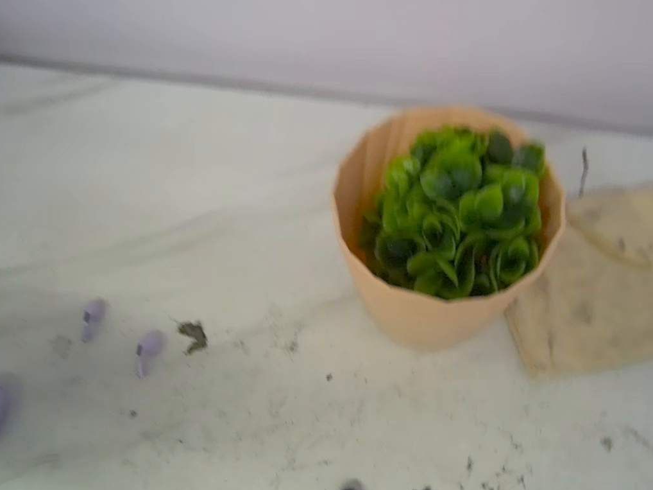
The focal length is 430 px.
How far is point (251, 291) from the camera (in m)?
0.387
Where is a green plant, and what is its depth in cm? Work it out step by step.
Pixel: (452, 216)
Edge pixels: (370, 206), (540, 220)
Size in the image = √((540 − 370)² + (220 − 206)²) = 171 px
Physical size ≈ 10.9 cm
Depth = focal length × physical size / size in the image = 430 × 10.9 / 171 = 27.4 cm
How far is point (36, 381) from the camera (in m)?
0.373
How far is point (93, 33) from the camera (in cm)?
53.7
